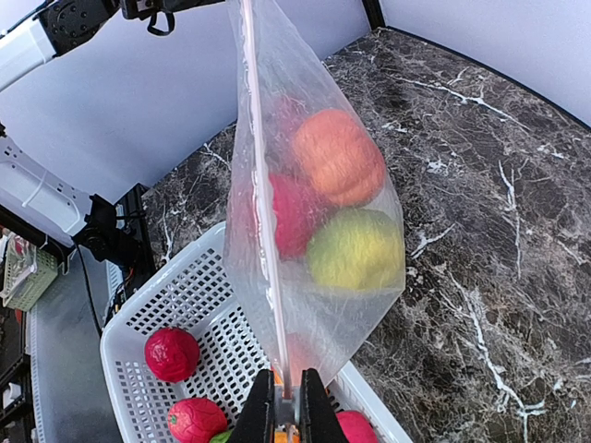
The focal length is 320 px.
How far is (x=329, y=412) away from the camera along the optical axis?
0.068 metres

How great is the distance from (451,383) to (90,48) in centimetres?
76.5

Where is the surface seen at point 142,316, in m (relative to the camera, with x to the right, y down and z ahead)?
(-0.189, 0.123, 0.374)

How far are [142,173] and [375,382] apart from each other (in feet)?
2.129

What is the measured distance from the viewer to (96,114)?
21.62 inches

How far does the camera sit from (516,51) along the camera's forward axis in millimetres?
389

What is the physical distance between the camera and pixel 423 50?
0.543m

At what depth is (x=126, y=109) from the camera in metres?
0.575

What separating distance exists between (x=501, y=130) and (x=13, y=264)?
1205 mm

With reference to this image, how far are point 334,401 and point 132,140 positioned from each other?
63.2cm

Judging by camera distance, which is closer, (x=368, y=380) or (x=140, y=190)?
(x=368, y=380)

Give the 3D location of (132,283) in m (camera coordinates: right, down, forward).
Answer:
(-0.285, 0.114, 0.529)

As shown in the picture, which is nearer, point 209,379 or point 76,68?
point 209,379

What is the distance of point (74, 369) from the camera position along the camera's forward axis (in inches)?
19.51

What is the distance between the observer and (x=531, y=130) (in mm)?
364

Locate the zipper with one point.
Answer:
(265,232)

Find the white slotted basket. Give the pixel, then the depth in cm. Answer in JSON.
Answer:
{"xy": [176, 299], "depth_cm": 38.5}

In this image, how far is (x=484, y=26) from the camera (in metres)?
0.415

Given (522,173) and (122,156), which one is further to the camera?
(122,156)
